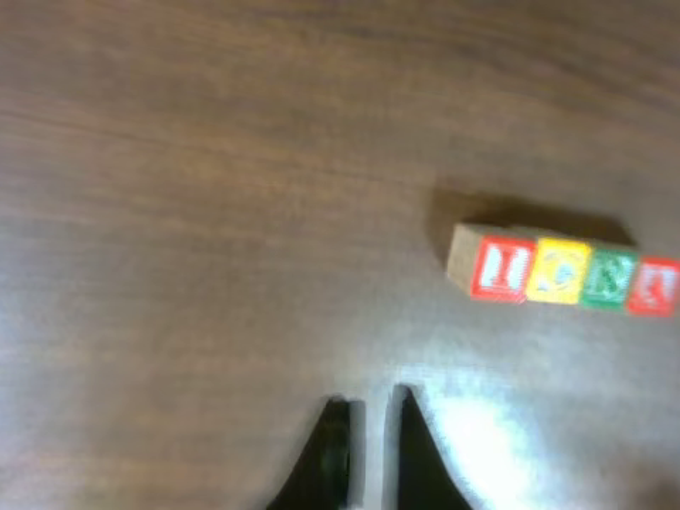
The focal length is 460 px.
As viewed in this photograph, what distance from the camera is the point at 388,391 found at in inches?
10.14

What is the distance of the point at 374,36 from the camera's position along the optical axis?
0.674ft

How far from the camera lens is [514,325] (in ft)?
0.86

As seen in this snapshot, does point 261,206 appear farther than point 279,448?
No

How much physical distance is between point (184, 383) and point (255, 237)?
0.08 meters

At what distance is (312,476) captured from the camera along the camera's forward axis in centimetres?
6.2

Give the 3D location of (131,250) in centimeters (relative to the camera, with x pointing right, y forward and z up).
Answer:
(-9.5, 21.2, 0.2)

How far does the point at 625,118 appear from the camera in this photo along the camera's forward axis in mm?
238

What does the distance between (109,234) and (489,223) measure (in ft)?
0.60

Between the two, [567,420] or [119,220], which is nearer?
[119,220]

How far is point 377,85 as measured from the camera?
8.33 inches

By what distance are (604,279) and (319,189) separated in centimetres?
14.9

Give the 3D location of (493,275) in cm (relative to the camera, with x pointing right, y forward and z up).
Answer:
(7.3, 21.5, -1.0)

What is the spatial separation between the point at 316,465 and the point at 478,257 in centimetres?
16.6

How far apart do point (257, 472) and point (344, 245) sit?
137 millimetres

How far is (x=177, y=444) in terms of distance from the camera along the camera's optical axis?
9.59 inches

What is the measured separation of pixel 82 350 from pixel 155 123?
11.2 cm

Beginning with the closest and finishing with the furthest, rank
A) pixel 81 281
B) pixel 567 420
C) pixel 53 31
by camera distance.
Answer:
pixel 53 31, pixel 81 281, pixel 567 420

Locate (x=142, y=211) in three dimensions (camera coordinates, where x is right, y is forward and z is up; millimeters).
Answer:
(-88, 209, 19)

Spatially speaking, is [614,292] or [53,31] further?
[614,292]

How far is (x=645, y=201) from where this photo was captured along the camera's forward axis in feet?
0.83

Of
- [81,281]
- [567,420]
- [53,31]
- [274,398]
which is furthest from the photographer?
[567,420]

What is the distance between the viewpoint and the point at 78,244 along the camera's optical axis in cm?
20.8
